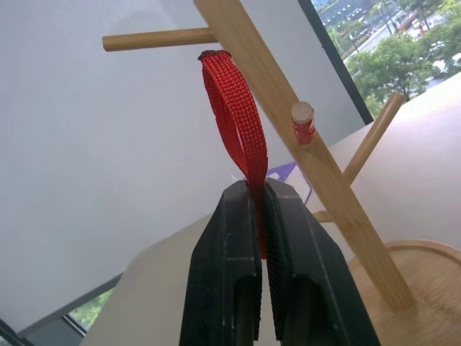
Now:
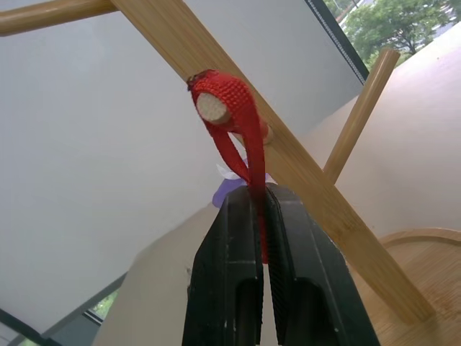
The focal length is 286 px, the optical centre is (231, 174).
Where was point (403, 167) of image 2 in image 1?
[396, 192]
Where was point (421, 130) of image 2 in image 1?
[413, 164]
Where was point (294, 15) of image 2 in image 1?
[307, 52]
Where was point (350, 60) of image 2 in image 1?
[353, 98]
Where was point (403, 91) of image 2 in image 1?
[398, 130]
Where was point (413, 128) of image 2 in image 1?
[405, 161]
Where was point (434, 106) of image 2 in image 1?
[425, 145]
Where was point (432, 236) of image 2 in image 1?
[417, 246]
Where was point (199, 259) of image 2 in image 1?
on the gripper
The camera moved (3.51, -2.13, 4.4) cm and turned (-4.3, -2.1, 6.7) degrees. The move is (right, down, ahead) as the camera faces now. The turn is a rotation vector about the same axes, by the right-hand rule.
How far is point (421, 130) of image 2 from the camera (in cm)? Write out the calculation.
Match in image 1: (413, 164)
Lens distortion: small
Corrected for the turn = (413, 164) rotated by (4.3, 2.1, -6.7) degrees = (426, 119)
Disparity in y = 119 - 130 = -11 px
Pixels from centre = 119 - 174 = -55 px
Depth = (focal length * move down - pixels from centre * move ahead) / disparity = (286 * (-2.13) - (-55) * 4.4) / (-11) = (-609.18 - (-242)) / (-11) = -367.18 / (-11) = 33.4 cm
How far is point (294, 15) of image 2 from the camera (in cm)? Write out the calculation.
Match in image 1: (307, 52)
Lens distortion: small
Corrected for the turn = (307, 52) rotated by (4.3, 2.1, -6.7) degrees = (305, 15)
Disparity in x = 305 - 294 = 11 px
Pixels from centre = 305 - 231 = 74 px
Depth = (focal length * move right - pixels from centre * move ahead) / disparity = (286 * 3.51 - 74 * 4.4) / 11 = (1003.86 - 325.6) / 11 = 678.26 / 11 = 61.7 cm
